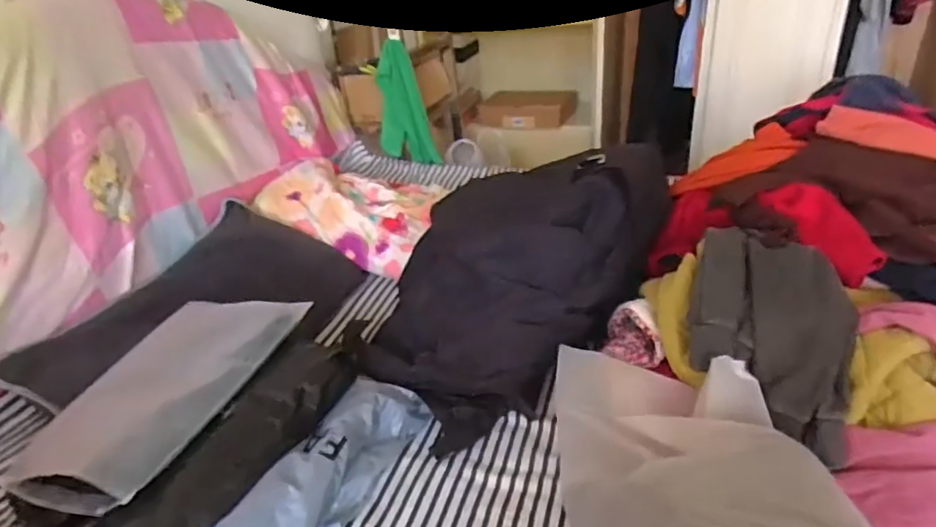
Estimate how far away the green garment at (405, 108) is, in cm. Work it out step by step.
Endpoints: (386, 39), (426, 164)
True size ≈ 39.3 cm
Apparent size = √((426 − 386)² + (164 − 39)²) = 131 px
Focal length ≈ 580 px
Distance from the camera = focal length × true size ÷ apparent size = 580 × 39.3 ÷ 131 = 174.0 cm
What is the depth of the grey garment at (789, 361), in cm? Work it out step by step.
Endpoints: (823, 256), (824, 465)
True size ≈ 28.5 cm
Apparent size = √((824 − 823)² + (465 − 256)²) = 209 px
Distance from the camera = focal length × true size ÷ apparent size = 580 × 28.5 ÷ 209 = 79.1 cm
